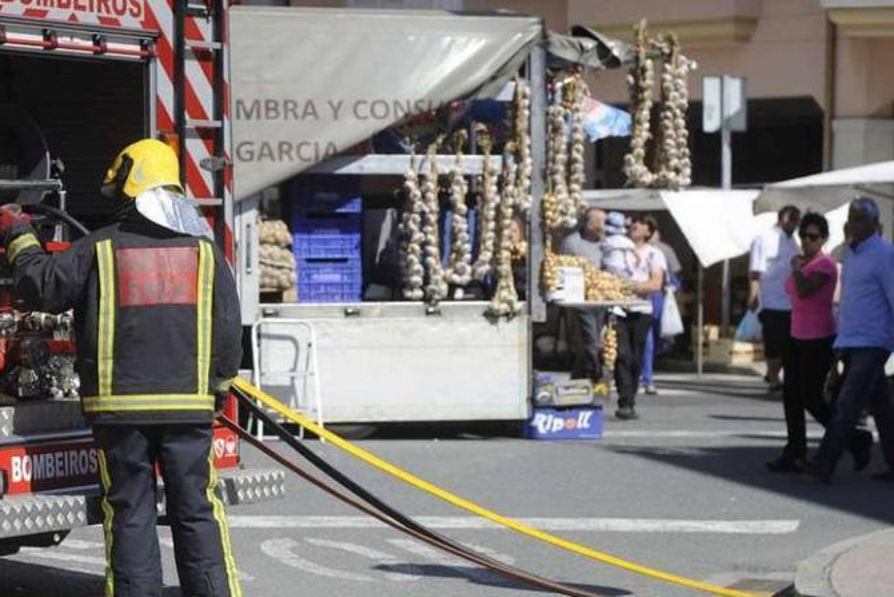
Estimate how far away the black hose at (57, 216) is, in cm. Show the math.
Edges: (22, 205), (89, 233)
Physical size: about 29.4 cm
Size in pixels = sqrt((89 - 22)^2 + (233 - 205)^2) = 73 px
Focal length: about 2120 px
Distance from the camera = focal length * physical size / size in pixels = 2120 * 29.4 / 73 = 853.8 cm
